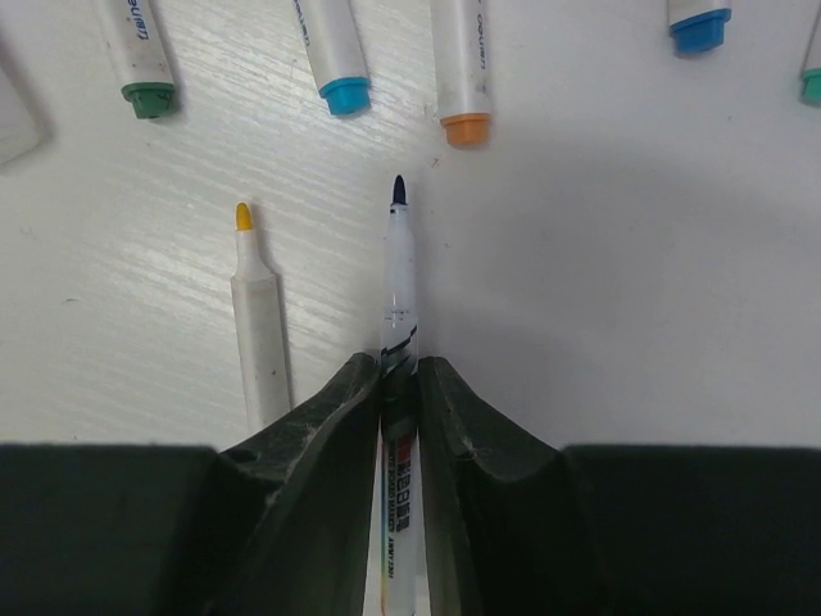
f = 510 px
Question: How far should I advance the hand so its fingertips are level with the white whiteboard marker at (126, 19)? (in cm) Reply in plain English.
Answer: The along-axis distance from the fingertips to the white whiteboard marker at (126, 19) works out to 4.8 cm.

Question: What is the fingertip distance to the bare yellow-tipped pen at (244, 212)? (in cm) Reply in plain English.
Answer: The distance separating the bare yellow-tipped pen at (244, 212) from the fingertips is 6.1 cm.

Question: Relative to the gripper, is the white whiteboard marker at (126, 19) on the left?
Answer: yes

